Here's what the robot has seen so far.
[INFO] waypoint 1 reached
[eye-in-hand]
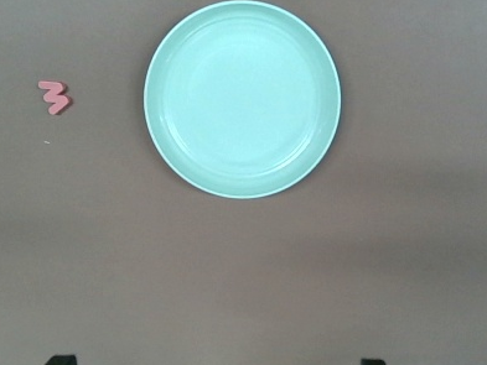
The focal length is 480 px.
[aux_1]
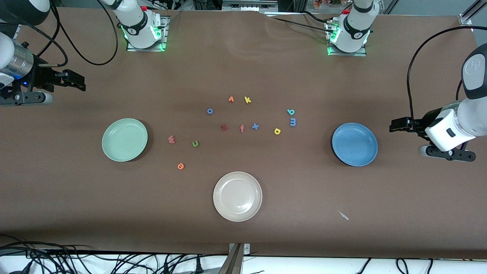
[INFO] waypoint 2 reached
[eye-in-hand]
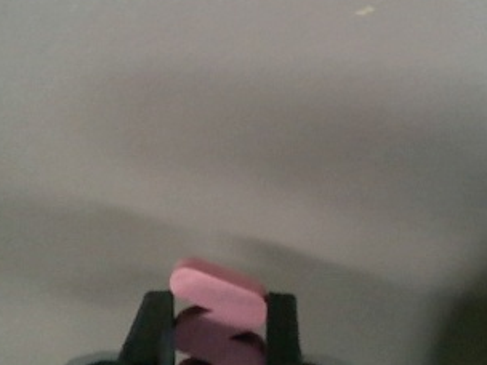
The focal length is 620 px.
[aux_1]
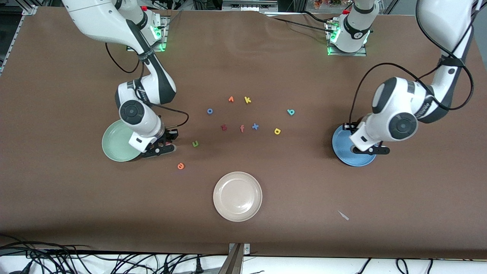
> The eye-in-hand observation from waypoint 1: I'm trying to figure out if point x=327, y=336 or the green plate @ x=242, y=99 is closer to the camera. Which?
the green plate @ x=242, y=99
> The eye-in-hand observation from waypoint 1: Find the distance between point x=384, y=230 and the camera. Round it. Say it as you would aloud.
fifty-four centimetres
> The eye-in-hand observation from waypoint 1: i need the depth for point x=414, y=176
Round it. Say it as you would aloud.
fifty-three centimetres
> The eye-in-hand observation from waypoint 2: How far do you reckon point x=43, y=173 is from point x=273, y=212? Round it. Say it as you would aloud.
seven centimetres
